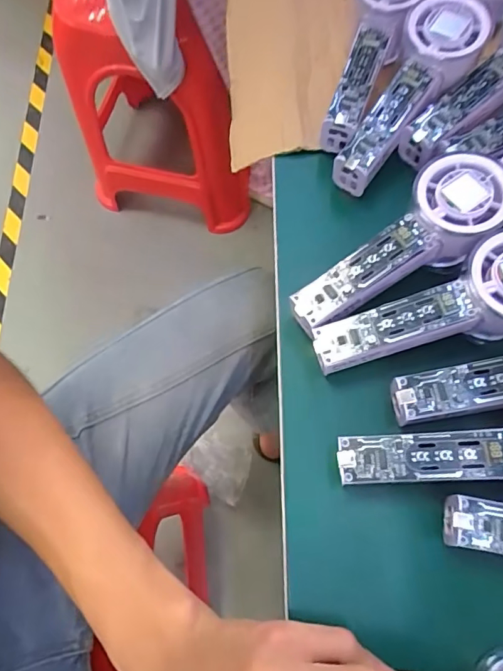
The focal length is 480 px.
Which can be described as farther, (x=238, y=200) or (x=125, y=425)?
(x=238, y=200)

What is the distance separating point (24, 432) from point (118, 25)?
84.7 centimetres

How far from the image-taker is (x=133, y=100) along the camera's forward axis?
1387 millimetres

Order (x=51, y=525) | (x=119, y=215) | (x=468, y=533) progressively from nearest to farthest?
(x=468, y=533), (x=51, y=525), (x=119, y=215)

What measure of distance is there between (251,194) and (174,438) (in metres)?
0.857

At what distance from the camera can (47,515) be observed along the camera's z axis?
279 mm

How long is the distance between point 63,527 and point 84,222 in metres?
1.236

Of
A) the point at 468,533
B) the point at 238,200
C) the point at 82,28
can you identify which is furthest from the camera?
the point at 238,200

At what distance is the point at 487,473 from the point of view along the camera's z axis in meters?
0.247

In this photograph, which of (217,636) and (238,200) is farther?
(238,200)

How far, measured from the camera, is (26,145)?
4.740 ft

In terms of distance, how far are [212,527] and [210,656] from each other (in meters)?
0.760

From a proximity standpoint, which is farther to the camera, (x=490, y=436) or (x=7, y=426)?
(x=7, y=426)

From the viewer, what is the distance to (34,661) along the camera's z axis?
394 mm

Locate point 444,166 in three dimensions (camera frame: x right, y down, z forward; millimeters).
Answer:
(117, -103, 292)

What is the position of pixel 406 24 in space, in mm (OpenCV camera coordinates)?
(110, -221, 341)

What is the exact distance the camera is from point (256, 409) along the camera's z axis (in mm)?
735

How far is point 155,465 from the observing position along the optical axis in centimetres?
49.3

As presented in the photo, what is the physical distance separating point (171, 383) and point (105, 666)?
0.874ft

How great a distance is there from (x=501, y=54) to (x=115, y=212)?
1150 mm

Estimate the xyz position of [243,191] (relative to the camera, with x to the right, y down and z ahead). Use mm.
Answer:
(-20, -353, 1178)

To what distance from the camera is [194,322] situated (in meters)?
0.540

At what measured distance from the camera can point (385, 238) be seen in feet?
0.966
